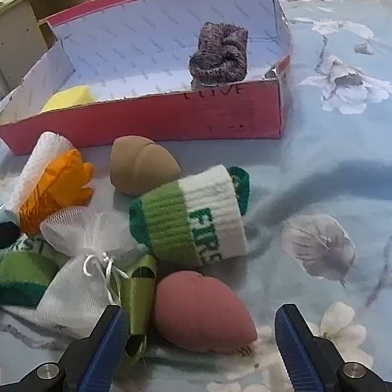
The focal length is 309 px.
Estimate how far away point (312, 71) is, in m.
0.25
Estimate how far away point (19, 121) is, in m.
0.23
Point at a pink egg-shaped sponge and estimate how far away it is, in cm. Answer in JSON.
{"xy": [201, 315], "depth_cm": 13.3}
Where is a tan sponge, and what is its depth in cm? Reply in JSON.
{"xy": [142, 164], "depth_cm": 19.2}
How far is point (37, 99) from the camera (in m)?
0.31
